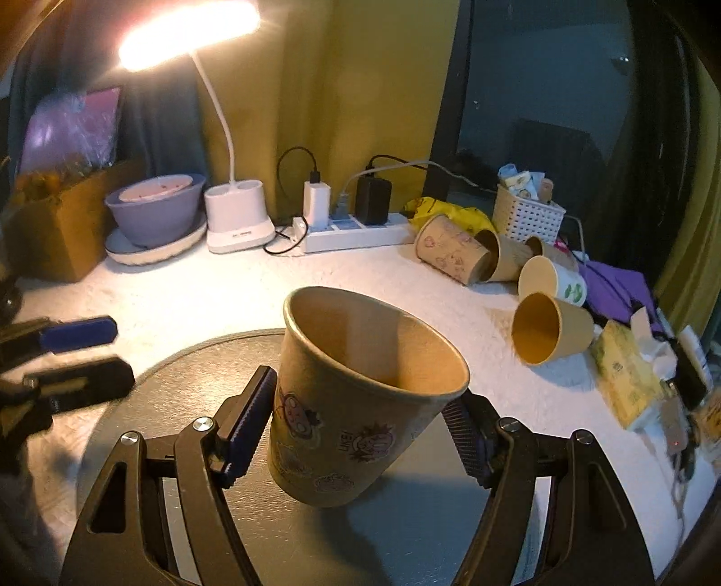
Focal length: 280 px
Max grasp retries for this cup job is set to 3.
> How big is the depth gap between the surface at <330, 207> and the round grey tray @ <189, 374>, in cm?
21.3
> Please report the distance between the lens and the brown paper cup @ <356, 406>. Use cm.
7.1
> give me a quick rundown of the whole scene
It's a cluttered white tabletop with a gripper around a paper cup in the foreground and more cups lying on their sides to the right. A lit lamp, a purple bowl and a power strip with plugged-in adapters sit along the back. Behind them are yellow curtains and a dark window.
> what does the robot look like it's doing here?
It's gripping or handling a paper cup over a round mat on the table.
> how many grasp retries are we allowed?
3 retries
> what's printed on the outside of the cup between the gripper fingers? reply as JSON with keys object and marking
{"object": "paper cup", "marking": "small dark cartoon-like prints"}
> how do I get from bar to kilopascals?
Multiply the bar value by 100 to get kilopascals.
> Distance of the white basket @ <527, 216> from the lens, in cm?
34.8
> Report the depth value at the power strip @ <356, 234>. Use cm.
37.9
